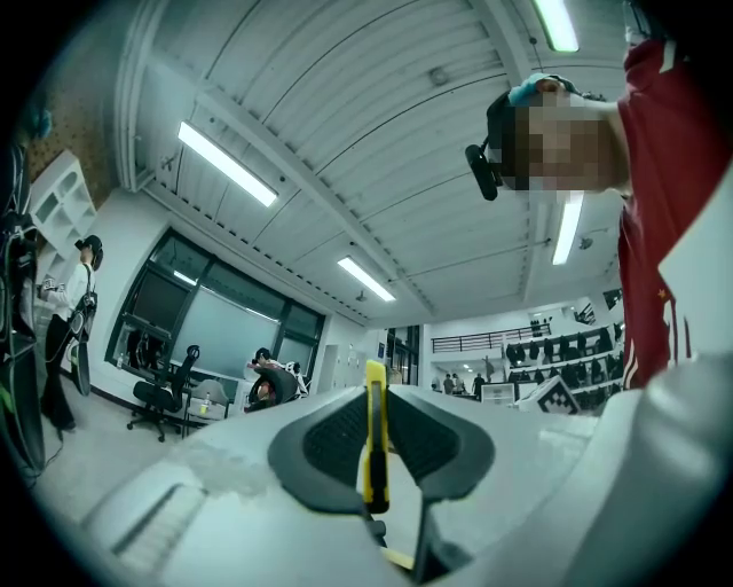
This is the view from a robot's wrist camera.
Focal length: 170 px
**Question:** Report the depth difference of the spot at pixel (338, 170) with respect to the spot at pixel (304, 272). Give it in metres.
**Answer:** -1.66

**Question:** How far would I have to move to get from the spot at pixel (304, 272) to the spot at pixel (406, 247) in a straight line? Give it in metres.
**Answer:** 1.93

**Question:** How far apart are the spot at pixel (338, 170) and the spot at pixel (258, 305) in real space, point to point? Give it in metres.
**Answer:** 2.72

